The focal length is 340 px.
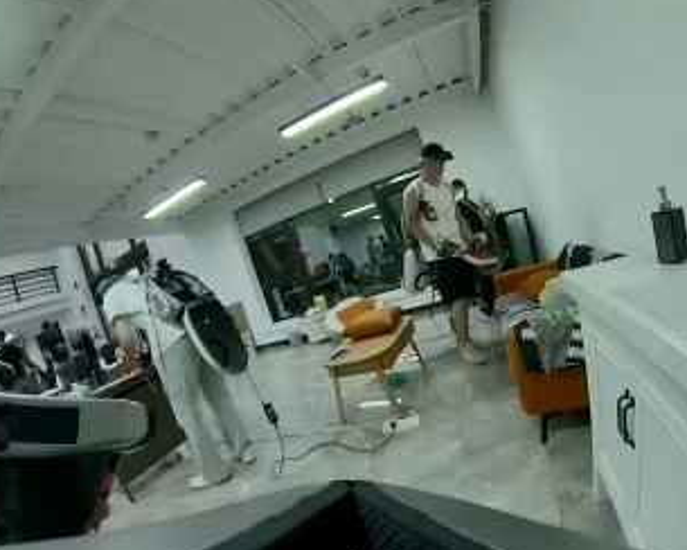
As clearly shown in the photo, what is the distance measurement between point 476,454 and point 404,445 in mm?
451

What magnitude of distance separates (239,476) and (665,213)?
256.1 centimetres

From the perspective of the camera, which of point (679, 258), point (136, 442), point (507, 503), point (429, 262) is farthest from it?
point (429, 262)

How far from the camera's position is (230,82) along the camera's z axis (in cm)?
310.3

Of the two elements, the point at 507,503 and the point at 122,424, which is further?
the point at 507,503

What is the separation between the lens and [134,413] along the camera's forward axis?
0.170 metres

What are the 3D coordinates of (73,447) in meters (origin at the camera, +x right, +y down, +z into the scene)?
(-0.142, 0.086, 0.140)

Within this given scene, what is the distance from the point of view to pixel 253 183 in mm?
5187

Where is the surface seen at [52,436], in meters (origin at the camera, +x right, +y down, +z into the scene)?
(-0.154, 0.080, 0.138)

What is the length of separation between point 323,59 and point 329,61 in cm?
8.0

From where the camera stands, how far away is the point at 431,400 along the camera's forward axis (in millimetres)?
2197

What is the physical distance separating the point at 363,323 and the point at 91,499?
2.479 m

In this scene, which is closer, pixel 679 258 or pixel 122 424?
pixel 122 424

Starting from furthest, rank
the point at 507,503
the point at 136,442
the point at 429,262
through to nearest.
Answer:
the point at 429,262 > the point at 507,503 > the point at 136,442

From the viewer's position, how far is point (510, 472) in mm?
1230

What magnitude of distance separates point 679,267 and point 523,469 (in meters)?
1.020

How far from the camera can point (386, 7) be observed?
2691 millimetres

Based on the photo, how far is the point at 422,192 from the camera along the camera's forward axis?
271.7 cm

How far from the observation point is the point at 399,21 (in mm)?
2911

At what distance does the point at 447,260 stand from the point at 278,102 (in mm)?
2406

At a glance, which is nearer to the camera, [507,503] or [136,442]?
[136,442]

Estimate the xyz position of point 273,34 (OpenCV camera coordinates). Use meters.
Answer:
(-0.609, -2.071, 2.655)

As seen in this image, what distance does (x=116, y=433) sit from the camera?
157mm
